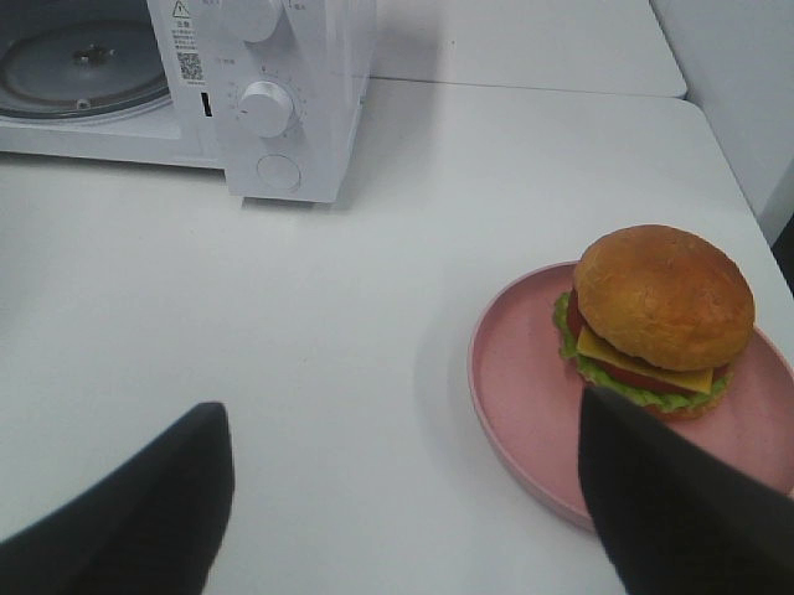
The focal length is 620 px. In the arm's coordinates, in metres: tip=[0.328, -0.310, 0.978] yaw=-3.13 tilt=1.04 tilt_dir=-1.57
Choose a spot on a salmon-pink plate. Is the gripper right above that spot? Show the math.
Salmon-pink plate: pixel (527, 384)
Spot straight below the gripper: below the image
Gap right in the image ≈ 0.096 m
Gap up in the image ≈ 0.161 m
Image right, in the arm's axes = (cos(yaw), sin(yaw)) = (cos(-3.13), sin(-3.13)) = (-1.000, -0.012)
Image up, in the arm's axes = (-sin(yaw), cos(yaw)) = (0.012, -1.000)
Move = gap right · image right + gap up · image up = 0.096 · (-1.000, -0.012) + 0.161 · (0.012, -1.000) = (-0.094, -0.162) m
Target = tip + move = (0.328, -0.310) + (-0.094, -0.162) = (0.234, -0.472) m
Distance to move = √((-0.094)² + (-0.162)²) = 0.187 m
Lined up (within 0.02 m)? 0.187 ≥ 0.02, so no
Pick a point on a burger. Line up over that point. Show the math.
Burger: pixel (661, 311)
Spot straight below the gripper: below the image
Gap right in the image ≈ 0.155 m
Gap up in the image ≈ 0.161 m
Image right, in the arm's axes = (cos(yaw), sin(yaw)) = (cos(-3.13), sin(-3.13)) = (-1.000, -0.012)
Image up, in the arm's axes = (-sin(yaw), cos(yaw)) = (0.012, -1.000)
Move = gap right · image right + gap up · image up = 0.155 · (-1.000, -0.012) + 0.161 · (0.012, -1.000) = (-0.153, -0.163) m
Target = tip + move = (0.328, -0.310) + (-0.153, -0.163) = (0.175, -0.473) m
Distance to move = √((-0.153)² + (-0.163)²) = 0.224 m
Lined up already (within 0.02 m)? 0.224 ≥ 0.02, so no
